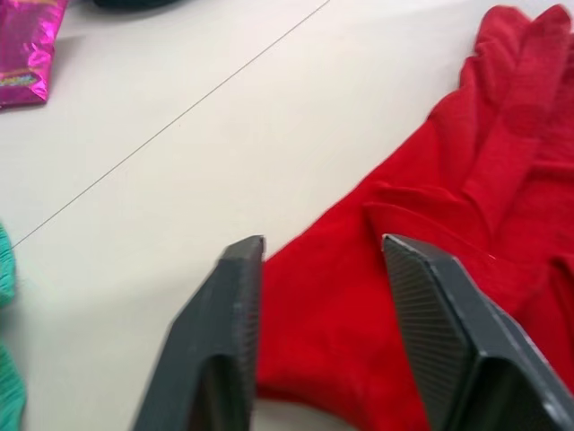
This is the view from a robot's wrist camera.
Q1. Is the point at <30, 241> nearer to the camera than the point at <565, 212>, or the other way round?
1) the point at <565, 212>
2) the point at <30, 241>
A1. 1

Q2. So which is further, the point at <447, 300> or the point at <57, 224>?
1) the point at <447, 300>
2) the point at <57, 224>
A2. 2

Q3. What's the length of the vector from the point at <57, 224> to the point at <511, 150>?
1) 11.4 in
2) 20.6 in
A3. 1

Q4. Please tell me the depth of the point at <369, 185> as seen from the camera.
1) 12.4 in
2) 8.4 in
3) 18.1 in
4) 26.7 in
A4. 2

Q5. Camera distance of the point at <505, 183>?
1) 7.5 in
2) 4.3 in
3) 1.4 in
4) 2.4 in
A5. 1

Q6. Depth estimate for the point at <511, 150>, please.
1) 8.2 in
2) 5.1 in
3) 13.0 in
A6. 1

Q7. What's the straight distance from the point at <30, 241> over to the point at <369, 185>?
1) 8.6 in
2) 15.1 in
3) 4.9 in
A7. 1

